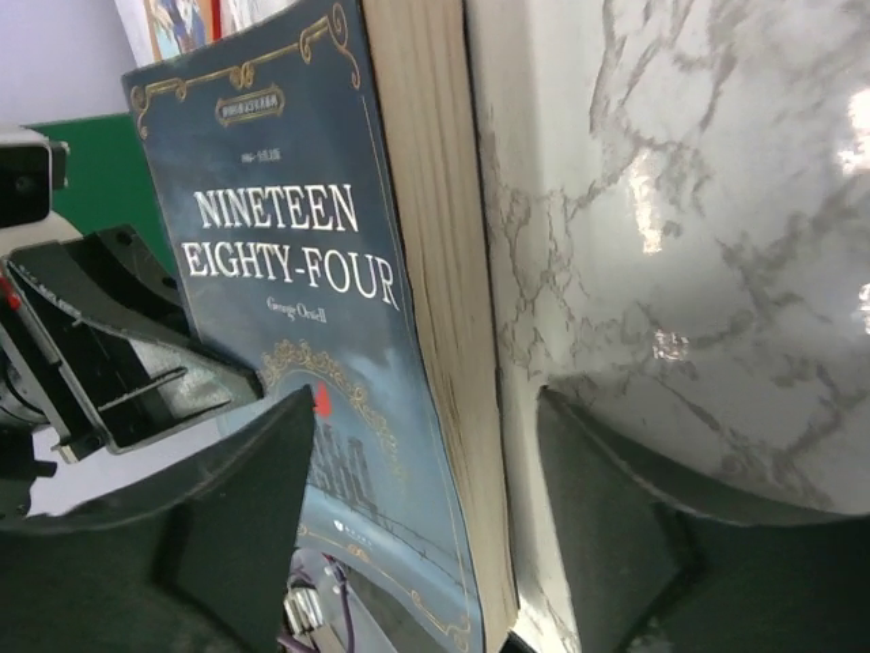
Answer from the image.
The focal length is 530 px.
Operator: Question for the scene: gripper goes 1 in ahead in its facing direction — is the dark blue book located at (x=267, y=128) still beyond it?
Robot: yes
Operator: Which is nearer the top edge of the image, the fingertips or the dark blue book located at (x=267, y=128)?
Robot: the dark blue book located at (x=267, y=128)
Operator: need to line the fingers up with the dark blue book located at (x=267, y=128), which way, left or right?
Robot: left
